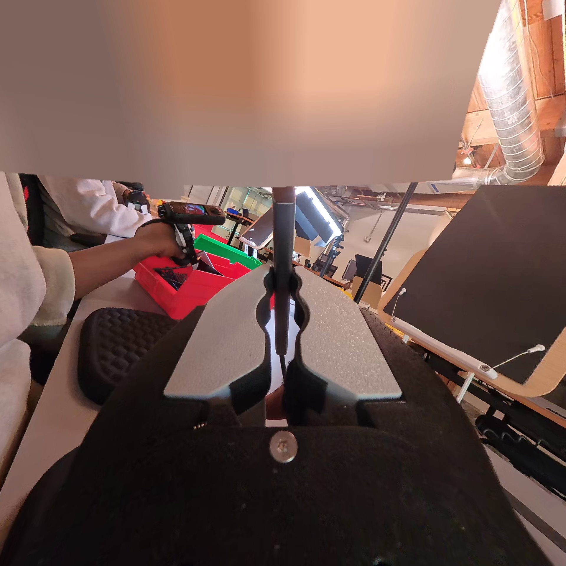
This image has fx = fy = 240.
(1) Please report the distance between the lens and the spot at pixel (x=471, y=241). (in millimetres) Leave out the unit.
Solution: 570
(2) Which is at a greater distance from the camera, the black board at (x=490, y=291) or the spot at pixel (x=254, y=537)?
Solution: black board at (x=490, y=291)
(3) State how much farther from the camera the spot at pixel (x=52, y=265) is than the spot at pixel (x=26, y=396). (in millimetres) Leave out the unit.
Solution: 91
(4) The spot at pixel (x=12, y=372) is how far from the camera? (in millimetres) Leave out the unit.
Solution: 203
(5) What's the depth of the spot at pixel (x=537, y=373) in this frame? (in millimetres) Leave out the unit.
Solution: 391
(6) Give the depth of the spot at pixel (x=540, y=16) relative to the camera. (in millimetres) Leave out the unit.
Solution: 1631
